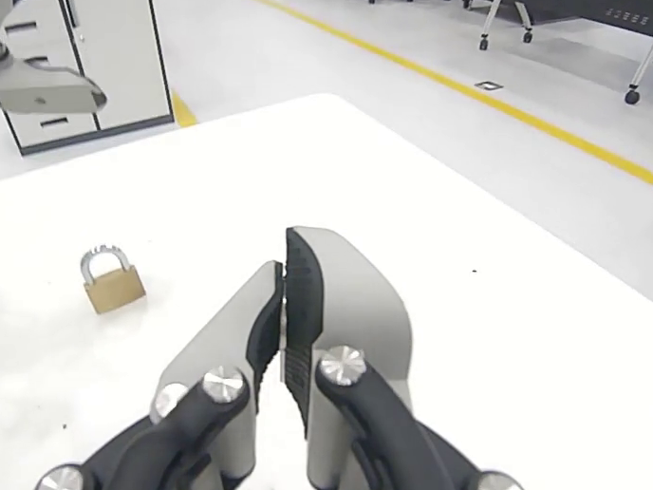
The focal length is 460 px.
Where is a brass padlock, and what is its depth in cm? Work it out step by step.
Pixel: (119, 287)
Endpoints: (85, 288), (132, 266)
Apparent size = sqrt((132 - 85)^2 + (288 - 266)^2) = 52 px
Actual size: about 4.3 cm
Depth = focal length * actual size / apparent size = 460 * 4.3 / 52 = 38.0 cm
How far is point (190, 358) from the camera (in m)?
0.092
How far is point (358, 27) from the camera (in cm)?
350.4
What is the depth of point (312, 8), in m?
4.061
